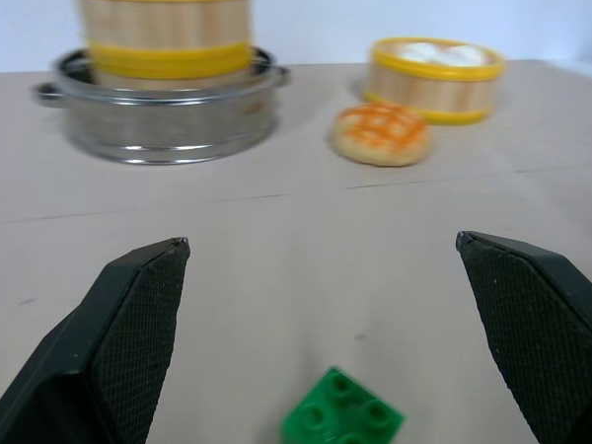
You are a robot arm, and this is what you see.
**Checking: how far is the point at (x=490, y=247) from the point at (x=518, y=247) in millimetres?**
7

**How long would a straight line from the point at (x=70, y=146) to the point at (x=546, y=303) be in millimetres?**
388

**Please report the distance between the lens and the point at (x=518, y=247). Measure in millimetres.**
83

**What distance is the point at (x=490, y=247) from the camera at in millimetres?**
89

